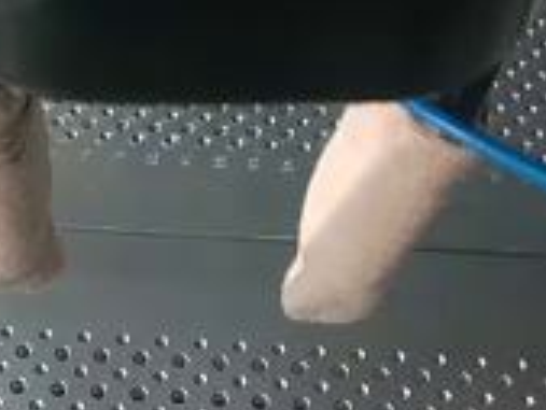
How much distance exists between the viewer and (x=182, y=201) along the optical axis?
55.7 cm

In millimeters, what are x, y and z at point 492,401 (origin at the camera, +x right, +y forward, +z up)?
(106, 504, -96)

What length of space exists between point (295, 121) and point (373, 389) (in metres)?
0.181

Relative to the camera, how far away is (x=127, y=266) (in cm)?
52.5

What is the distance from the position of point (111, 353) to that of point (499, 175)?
25.3 centimetres

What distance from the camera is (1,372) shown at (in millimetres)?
477

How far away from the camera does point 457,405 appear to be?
50.1cm

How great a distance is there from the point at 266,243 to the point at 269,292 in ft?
0.106

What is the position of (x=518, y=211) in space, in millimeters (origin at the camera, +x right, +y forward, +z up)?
(137, 583, -4)

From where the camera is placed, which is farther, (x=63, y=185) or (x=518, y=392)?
(x=63, y=185)

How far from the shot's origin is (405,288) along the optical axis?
0.540 metres

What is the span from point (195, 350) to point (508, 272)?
17.7 cm

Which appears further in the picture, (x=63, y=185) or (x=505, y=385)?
(x=63, y=185)

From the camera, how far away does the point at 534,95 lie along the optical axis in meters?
0.643

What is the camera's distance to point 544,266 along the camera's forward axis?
56.1 centimetres

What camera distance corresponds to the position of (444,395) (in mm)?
503

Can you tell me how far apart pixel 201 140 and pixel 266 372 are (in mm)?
158

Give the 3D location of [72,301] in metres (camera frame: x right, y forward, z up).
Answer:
(-0.104, 0.506, -0.051)

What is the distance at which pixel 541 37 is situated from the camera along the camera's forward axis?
678 mm

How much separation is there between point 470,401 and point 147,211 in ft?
0.641
